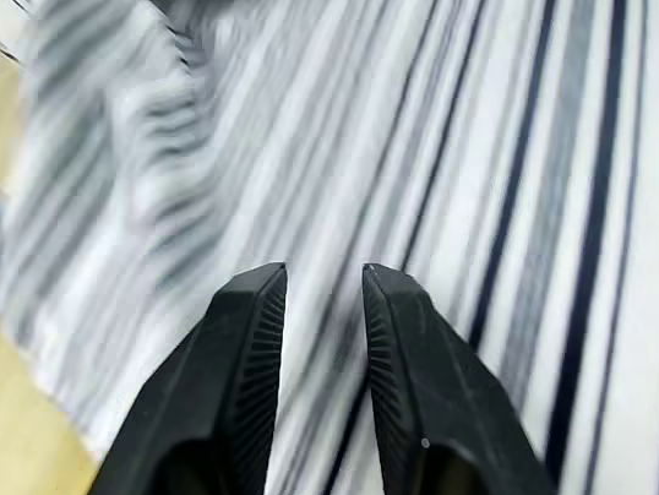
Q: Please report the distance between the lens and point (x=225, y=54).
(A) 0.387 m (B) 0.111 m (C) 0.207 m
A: C
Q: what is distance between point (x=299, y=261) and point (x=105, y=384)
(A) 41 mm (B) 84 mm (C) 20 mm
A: B
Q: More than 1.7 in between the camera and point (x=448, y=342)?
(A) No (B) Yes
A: B
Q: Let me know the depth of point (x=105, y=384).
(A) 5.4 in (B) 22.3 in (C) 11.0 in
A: A
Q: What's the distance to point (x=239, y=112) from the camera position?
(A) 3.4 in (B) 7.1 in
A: B
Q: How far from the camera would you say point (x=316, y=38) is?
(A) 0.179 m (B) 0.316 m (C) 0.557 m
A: A
